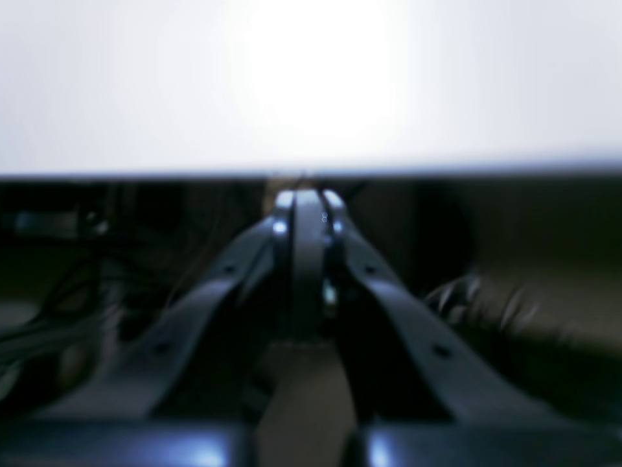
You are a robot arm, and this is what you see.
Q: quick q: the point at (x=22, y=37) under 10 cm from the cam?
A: no
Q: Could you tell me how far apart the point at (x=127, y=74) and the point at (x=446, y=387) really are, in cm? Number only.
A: 18.6
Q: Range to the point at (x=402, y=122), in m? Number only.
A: 0.147
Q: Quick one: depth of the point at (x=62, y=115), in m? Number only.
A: 0.168
